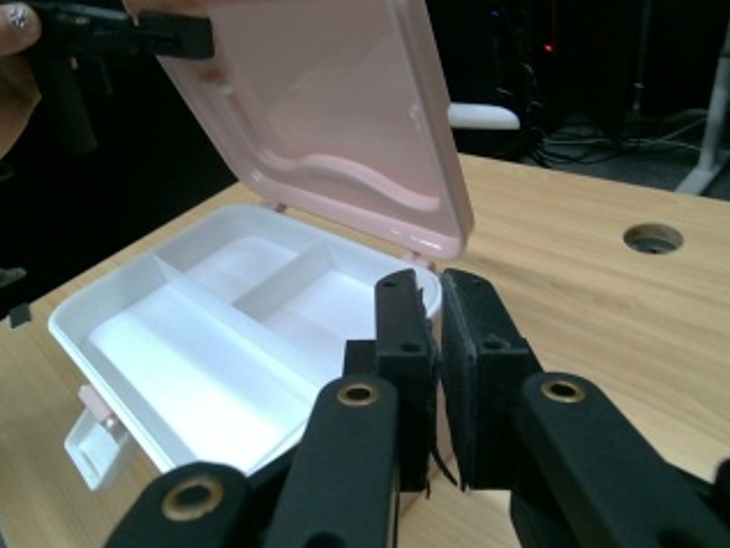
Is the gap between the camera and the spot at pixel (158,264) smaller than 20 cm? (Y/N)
N
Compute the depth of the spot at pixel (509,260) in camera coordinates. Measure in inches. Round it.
Roughly 19 in.
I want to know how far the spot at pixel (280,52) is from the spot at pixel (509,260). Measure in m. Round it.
Looks like 0.29 m.
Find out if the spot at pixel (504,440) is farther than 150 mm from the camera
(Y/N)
N
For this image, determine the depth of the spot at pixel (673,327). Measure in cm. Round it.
It's about 37 cm away.
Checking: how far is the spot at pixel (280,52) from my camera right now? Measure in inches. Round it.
Estimated at 11 in.
